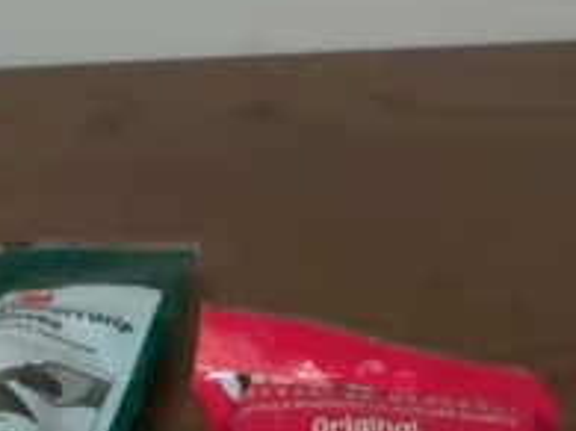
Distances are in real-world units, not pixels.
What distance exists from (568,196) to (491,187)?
0.110 ft

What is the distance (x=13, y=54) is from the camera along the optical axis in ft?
1.926

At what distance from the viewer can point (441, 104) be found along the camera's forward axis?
1.885 feet

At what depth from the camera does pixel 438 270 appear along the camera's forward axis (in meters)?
0.435

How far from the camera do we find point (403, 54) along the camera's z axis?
63.7cm

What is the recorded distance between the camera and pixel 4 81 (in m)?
0.579

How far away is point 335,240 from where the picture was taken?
0.447 meters

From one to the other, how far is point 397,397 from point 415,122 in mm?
273

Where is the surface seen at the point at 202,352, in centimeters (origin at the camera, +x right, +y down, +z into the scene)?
(-2.9, 4.6, 32.4)

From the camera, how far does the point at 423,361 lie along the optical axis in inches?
13.08

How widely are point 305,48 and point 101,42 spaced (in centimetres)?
12.9

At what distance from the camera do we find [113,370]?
0.313m

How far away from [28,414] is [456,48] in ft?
1.436

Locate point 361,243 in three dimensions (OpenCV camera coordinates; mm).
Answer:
(30, 12, 446)

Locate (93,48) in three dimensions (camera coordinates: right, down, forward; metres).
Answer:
(-0.123, -0.106, 0.596)

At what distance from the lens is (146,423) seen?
0.338 meters

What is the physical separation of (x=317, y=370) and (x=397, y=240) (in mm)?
143

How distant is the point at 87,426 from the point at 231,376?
0.171 feet
